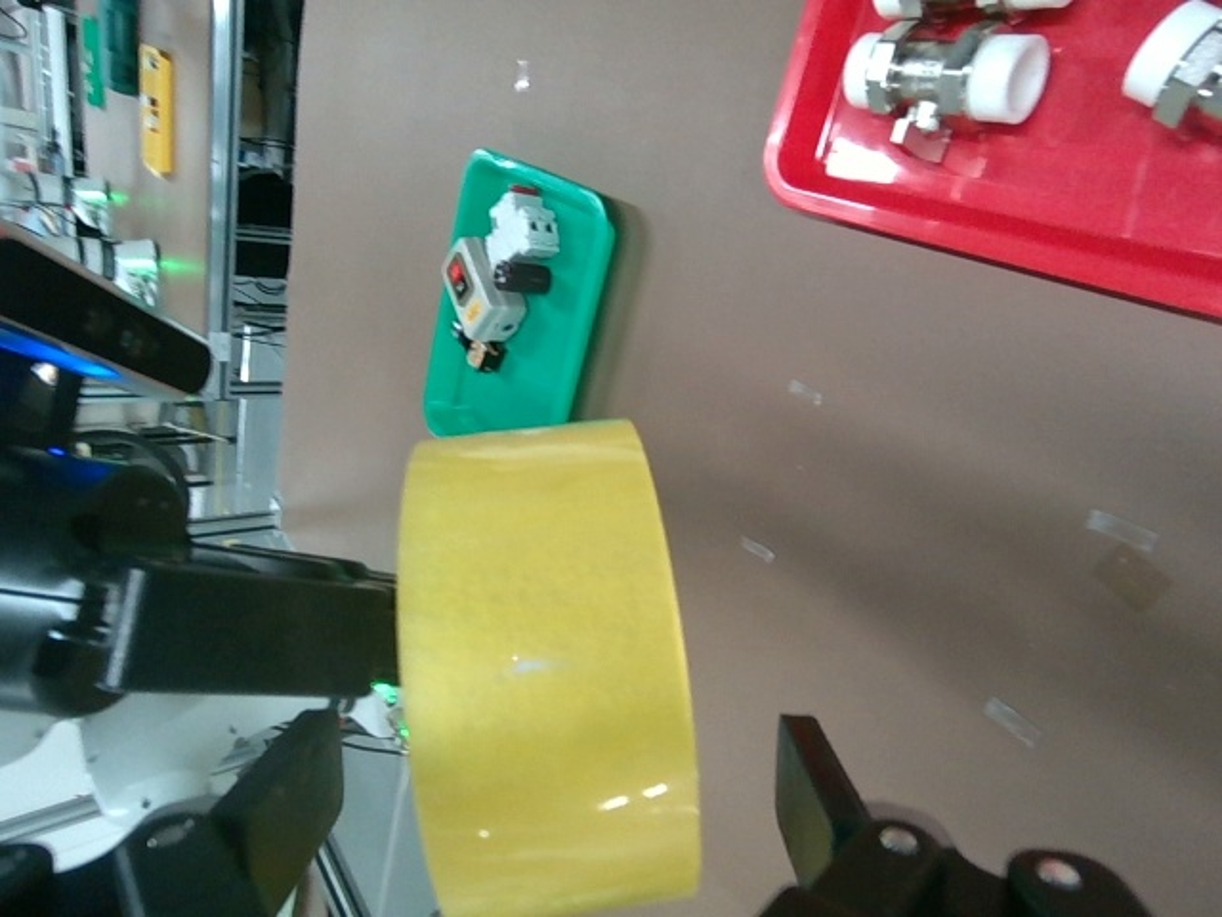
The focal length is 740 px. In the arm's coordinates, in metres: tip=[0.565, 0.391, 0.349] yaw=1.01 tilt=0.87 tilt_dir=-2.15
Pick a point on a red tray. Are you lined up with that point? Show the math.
Red tray: pixel (1093, 195)
Going straight down, the gripper lands at: (1095, 524)
Gap right in the image: about -0.007 m
Gap up in the image: about 0.171 m
Image right, in the arm's axes = (cos(yaw), sin(yaw)) = (cos(1.01), sin(1.01)) = (0.532, 0.847)
Image up, in the arm's axes = (-sin(yaw), cos(yaw)) = (-0.847, 0.532)
Move = gap right * image right + gap up * image up = -0.007 * (0.532, 0.847) + 0.171 * (-0.847, 0.532) = (-0.149, 0.085) m
New position = tip + move = (0.565, 0.391) + (-0.149, 0.085) = (0.416, 0.476) m
Length of the move = sqrt((-0.149)^2 + 0.085^2) = 0.172 m
Lined up (within 0.02 m)? 0.172 >= 0.02, so no
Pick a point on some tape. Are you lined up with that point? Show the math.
Tape: pixel (541, 639)
Going straight down, the gripper lands at: (1095, 524)
Gap right in the image: about 0.022 m, ignoring height (the point only appears left of the landing spot because of the viewpoint)
Gap up in the image: about 0.031 m, ignoring height (the point only appears below the landing spot because of the viewpoint)
Image right, in the arm's axes = (cos(yaw), sin(yaw)) = (cos(1.01), sin(1.01)) = (0.532, 0.847)
Image up, in the arm's axes = (-sin(yaw), cos(yaw)) = (-0.847, 0.532)
Move = gap right * image right + gap up * image up = 0.022 * (0.532, 0.847) + 0.031 * (-0.847, 0.532) = (-0.015, 0.035) m
New position = tip + move = (0.565, 0.391) + (-0.015, 0.035) = (0.550, 0.426) m
Length of the move = sqrt((-0.015)^2 + 0.035^2) = 0.038 m
Lined up (within 0.02 m)? 0.038 >= 0.02, so no
